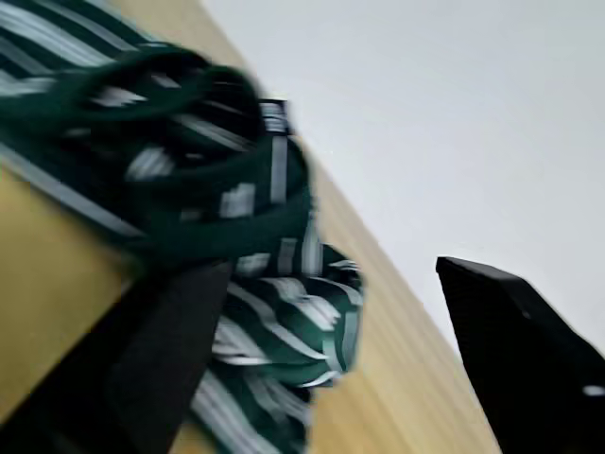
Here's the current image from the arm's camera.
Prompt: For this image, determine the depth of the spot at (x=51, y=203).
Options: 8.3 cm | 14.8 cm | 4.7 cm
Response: 14.8 cm

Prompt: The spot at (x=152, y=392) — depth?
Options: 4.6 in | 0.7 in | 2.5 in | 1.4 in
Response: 2.5 in

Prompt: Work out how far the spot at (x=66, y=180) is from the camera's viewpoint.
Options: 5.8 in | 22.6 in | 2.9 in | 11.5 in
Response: 5.8 in

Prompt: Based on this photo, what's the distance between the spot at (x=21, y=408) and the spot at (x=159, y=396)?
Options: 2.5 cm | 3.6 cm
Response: 2.5 cm

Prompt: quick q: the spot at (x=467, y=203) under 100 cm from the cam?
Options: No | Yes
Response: Yes

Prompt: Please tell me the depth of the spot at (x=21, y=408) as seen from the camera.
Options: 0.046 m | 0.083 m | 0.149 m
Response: 0.046 m

